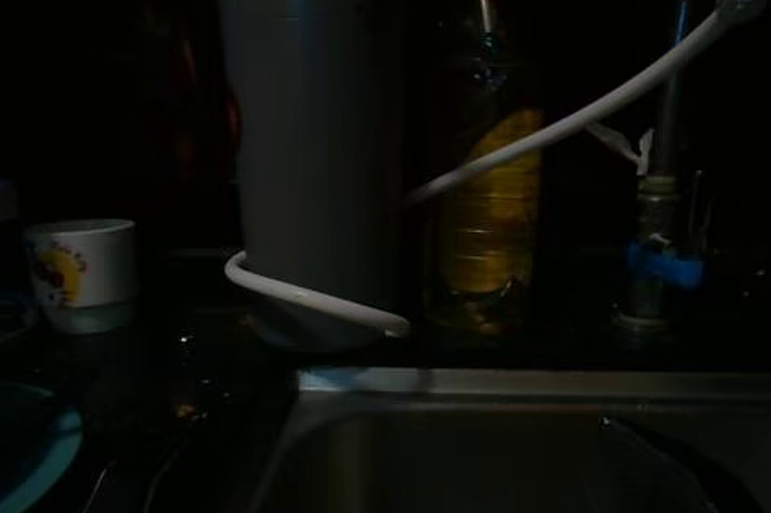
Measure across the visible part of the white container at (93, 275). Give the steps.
True size: about 7.4 cm
Edge pixels: (34, 280), (136, 273)
Apparent size = sqrt((136 - 34)^2 + (280 - 273)^2) = 102 px
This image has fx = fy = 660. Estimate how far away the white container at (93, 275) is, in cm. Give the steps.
Distance from the camera = focal length * true size / apparent size = 660 * 7.4 / 102 = 47.9 cm
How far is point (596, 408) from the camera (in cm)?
43.2
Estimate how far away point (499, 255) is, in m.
0.481
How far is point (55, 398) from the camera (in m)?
0.340
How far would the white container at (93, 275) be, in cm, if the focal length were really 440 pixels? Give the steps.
Distance from the camera = focal length * true size / apparent size = 440 * 7.4 / 102 = 31.9 cm
